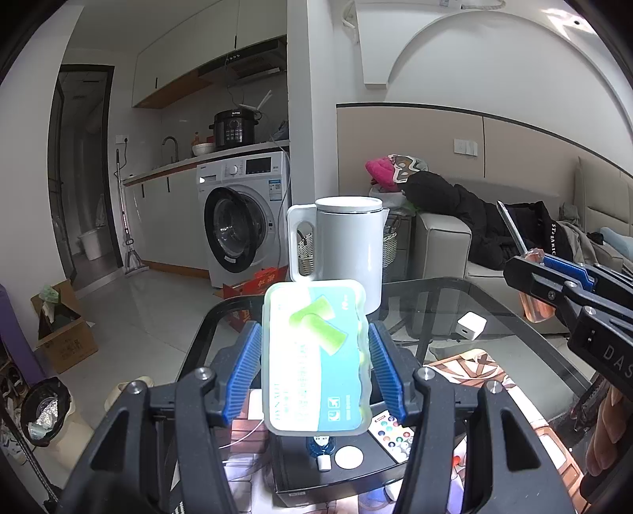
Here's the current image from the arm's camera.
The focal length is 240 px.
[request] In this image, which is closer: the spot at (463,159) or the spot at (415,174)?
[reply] spot at (415,174)
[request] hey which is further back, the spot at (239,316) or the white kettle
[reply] spot at (239,316)
